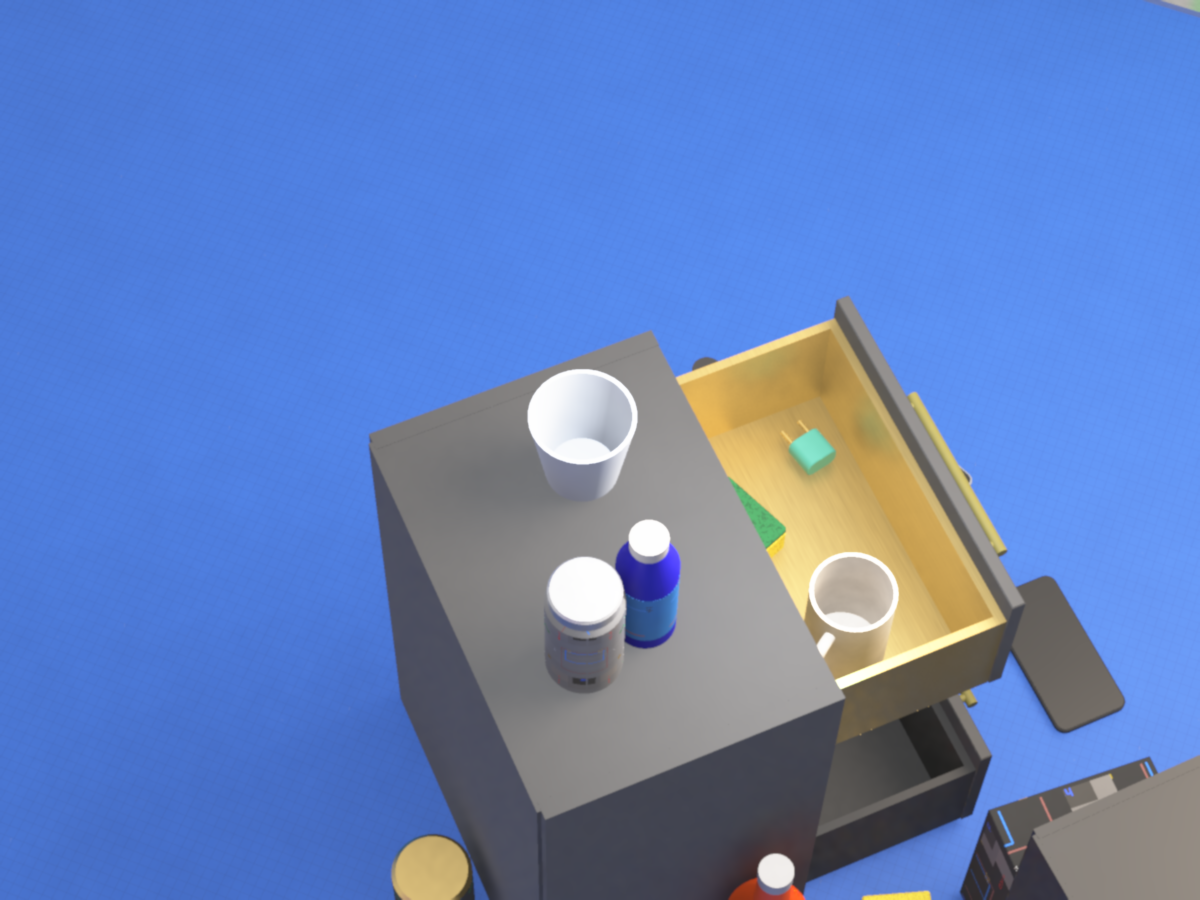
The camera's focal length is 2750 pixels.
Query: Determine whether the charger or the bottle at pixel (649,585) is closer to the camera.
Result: That's the bottle.
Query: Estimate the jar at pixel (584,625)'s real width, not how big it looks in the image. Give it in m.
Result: I'd estimate 0.06 m.
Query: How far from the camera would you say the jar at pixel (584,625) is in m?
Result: 2.04 m or so.
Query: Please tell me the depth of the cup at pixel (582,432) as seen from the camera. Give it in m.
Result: That's 2.25 m.
